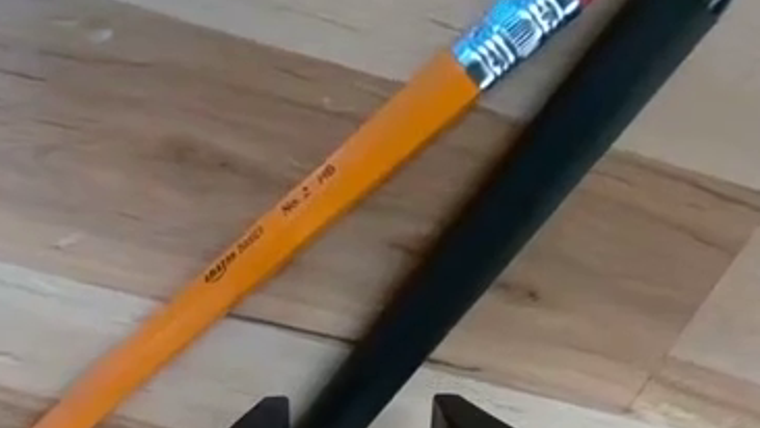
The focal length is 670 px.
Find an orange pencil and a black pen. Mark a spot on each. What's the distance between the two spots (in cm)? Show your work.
Orange pencil: pixel (231, 264), depth ≈ 10.5 cm
Black pen: pixel (522, 196), depth ≈ 9.4 cm
Difference in the image plane ≈ 4.3 cm
Depth difference = 10.5 − 9.4 = 1.1 cm
Distance = √(difference in the image plane² + depth difference²) = √(4.3² + 1.1²) = 4.4 cm
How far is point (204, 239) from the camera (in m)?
0.10
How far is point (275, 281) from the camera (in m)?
0.11
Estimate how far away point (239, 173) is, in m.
0.10
